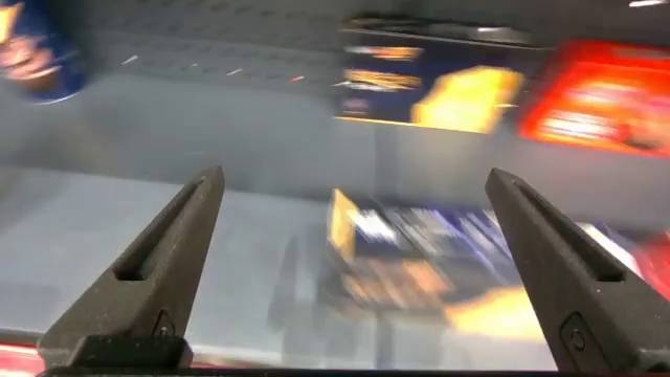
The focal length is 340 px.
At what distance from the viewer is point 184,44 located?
1.252 ft

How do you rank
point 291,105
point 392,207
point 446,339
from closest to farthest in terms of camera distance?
point 446,339 → point 392,207 → point 291,105

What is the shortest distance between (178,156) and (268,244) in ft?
0.467

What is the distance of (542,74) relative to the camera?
368 mm

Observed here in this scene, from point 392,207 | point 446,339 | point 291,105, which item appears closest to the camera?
point 446,339

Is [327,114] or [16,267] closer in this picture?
[16,267]

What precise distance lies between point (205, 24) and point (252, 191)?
18.6 cm

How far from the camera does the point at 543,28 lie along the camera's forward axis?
35.1 centimetres

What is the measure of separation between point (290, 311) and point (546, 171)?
1.024 feet

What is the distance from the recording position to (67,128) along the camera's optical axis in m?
0.371

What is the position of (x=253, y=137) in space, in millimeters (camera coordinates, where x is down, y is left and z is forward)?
(-54, 86, 382)

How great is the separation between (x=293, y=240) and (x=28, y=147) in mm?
293

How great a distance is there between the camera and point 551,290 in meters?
0.089

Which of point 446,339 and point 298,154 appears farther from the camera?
point 298,154

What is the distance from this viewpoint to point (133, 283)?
7.5 cm

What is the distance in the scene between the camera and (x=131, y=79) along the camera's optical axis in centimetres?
41.6

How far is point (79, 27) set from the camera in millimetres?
380

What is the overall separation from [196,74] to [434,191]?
1.014 feet

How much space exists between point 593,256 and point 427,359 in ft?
0.664

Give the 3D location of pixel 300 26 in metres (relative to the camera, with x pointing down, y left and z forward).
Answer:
(-0.174, 0.033, 0.374)

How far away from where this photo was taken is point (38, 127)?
369 millimetres

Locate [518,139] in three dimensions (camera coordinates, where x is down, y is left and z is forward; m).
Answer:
(-0.055, -0.220, 0.403)
